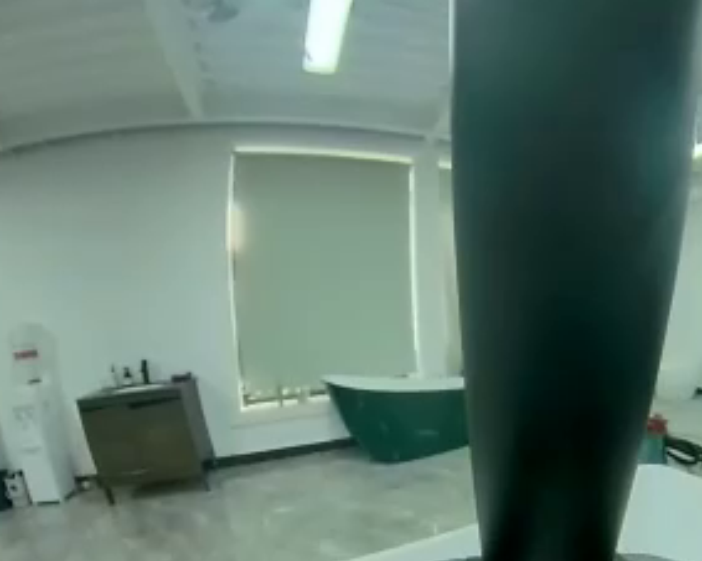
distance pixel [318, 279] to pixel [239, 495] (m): 1.83
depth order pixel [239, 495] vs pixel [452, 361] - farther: pixel [452, 361]
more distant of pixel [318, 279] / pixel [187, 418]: pixel [318, 279]
